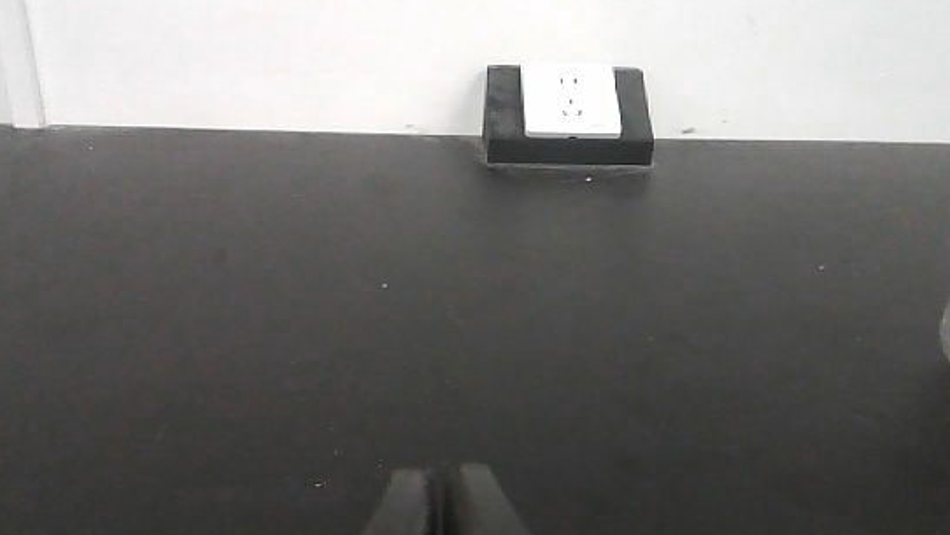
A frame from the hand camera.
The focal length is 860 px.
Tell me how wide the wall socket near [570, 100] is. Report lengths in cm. Around 8.6 cm across.
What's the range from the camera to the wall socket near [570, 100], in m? 0.781 m, roughly.
